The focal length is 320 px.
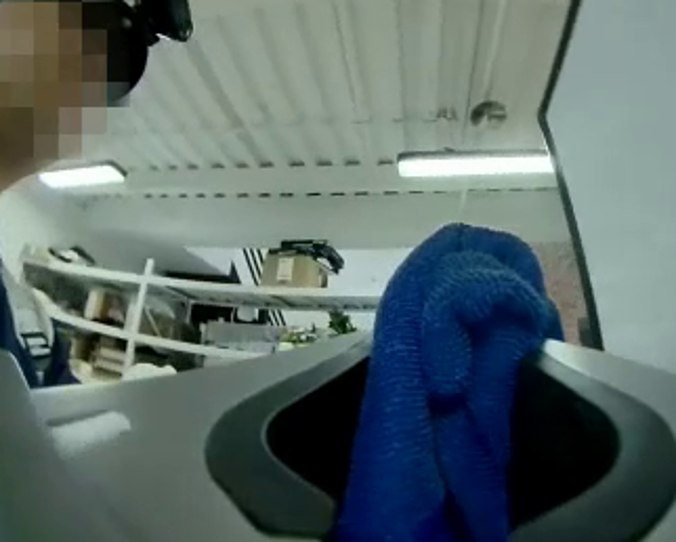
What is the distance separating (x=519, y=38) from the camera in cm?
112.6

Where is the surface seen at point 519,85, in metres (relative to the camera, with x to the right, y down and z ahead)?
(0.994, -1.050, 1.406)

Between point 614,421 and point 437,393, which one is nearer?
point 614,421

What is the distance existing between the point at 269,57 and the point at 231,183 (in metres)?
1.295

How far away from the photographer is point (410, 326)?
8.8 cm

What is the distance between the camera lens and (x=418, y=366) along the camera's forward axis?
0.278 feet

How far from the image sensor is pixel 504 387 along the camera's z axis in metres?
0.084

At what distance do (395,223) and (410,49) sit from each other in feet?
4.956

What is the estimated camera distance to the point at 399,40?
136.1 centimetres

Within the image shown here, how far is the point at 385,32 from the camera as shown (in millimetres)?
1335

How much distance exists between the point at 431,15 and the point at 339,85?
709 mm

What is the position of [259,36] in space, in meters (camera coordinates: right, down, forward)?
(-0.499, -1.182, 1.465)

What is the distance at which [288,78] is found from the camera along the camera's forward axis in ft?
5.692

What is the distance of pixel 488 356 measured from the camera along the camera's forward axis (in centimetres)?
8.4

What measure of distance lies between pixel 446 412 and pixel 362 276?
2828 mm

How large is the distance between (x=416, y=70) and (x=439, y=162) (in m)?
0.560

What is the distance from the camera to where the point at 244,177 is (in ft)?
8.879

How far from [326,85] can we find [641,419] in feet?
6.721

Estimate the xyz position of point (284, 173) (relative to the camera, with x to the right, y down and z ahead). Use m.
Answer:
(-0.465, -0.782, 2.652)
